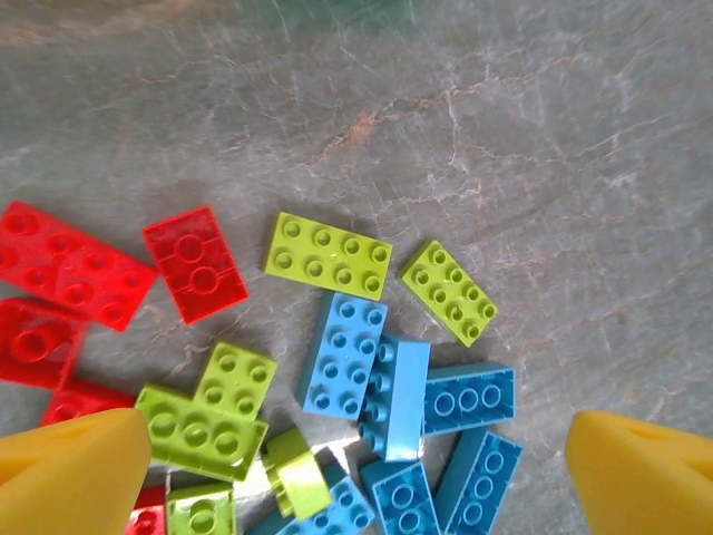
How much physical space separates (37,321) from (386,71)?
217 mm

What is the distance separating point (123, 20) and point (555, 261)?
0.29m

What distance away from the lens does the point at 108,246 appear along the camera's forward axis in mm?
191

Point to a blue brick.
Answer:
[347, 356]

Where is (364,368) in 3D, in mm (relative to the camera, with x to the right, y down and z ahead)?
(7, 53, 234)

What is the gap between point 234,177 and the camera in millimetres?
227

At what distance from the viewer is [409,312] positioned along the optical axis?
264 millimetres

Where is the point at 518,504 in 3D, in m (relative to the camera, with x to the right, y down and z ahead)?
(0.115, 0.161, 0.297)

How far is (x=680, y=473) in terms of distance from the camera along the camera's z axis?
0.213ft

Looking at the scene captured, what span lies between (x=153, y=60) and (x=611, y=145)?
0.30 m

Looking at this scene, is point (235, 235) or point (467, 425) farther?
point (467, 425)

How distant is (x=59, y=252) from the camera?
0.18m

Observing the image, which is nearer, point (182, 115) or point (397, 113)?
point (182, 115)

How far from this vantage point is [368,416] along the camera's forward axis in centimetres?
24.6

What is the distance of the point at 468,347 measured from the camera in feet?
0.92

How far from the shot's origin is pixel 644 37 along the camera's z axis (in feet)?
1.05

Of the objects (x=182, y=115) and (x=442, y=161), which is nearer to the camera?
(x=182, y=115)

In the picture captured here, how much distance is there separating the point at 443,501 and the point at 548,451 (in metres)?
0.09
